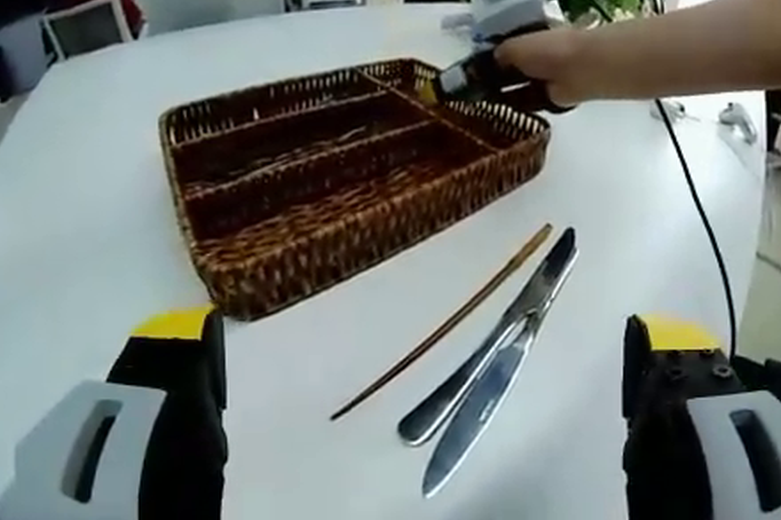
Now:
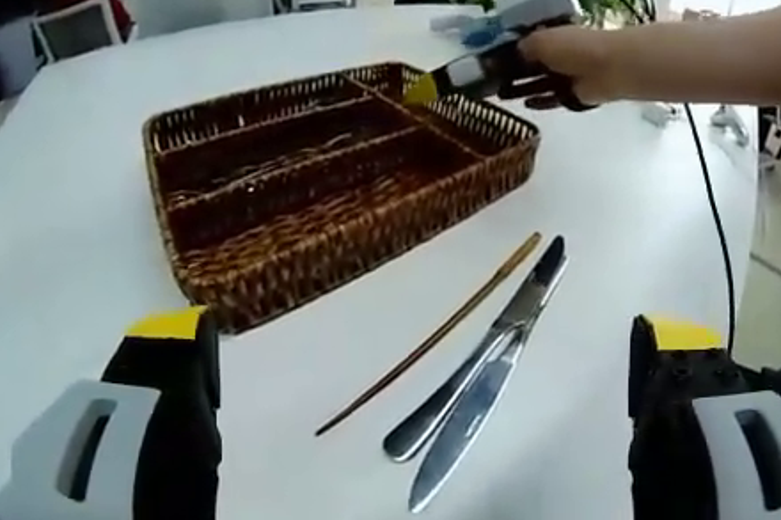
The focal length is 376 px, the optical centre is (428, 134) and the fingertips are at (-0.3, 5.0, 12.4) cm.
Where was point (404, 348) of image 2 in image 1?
[419, 335]
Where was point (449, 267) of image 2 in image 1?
[463, 256]
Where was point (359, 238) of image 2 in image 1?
[376, 226]
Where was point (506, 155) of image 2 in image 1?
[518, 148]
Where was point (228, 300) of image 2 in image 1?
[245, 286]
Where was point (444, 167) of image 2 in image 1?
[458, 159]
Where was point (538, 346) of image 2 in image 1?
[548, 338]
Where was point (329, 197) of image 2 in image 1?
[344, 189]
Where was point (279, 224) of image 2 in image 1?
[295, 214]
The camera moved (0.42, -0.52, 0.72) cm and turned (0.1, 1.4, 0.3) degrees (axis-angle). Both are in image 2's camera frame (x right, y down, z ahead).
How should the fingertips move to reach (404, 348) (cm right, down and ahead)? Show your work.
In image 1: (419, 335)
Lens distortion: too large to triangulate
Depth ~ 20.2 cm
Right of the camera ~ -1.5 cm
Down from the camera ~ 13.0 cm
From the fingertips = (right, down, depth) - fingertips = (-1.5, 13.0, 20.2) - (-0.3, 5.0, 12.4) = (-1.2, 8.0, 7.8) cm
Between the fingers? no
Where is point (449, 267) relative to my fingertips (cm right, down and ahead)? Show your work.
In image 1: (463, 256)
Lens distortion: small
With the camera's turn undone = (463, 256) rotated by (-0.1, -1.4, -0.3) degrees = (454, 256)
Disparity in y = 256 - 267 = -11 px
Pixels from centre = 256 - 134 = 122 px
Depth = (focal length * move down - pixels from centre * move ahead) / disparity = (376 * (-0.52) - 122 * 0.72) / (-11) = (-195.52 - 87.84) / (-11) = -283.36 / (-11) = 25.8 cm
Right of the camera ~ 1.5 cm
Down from the camera ~ 9.5 cm
From the fingertips = (right, down, depth) - fingertips = (1.5, 9.5, 25.8) - (-0.3, 5.0, 12.4) = (1.8, 4.5, 13.4) cm
Between the fingers? no
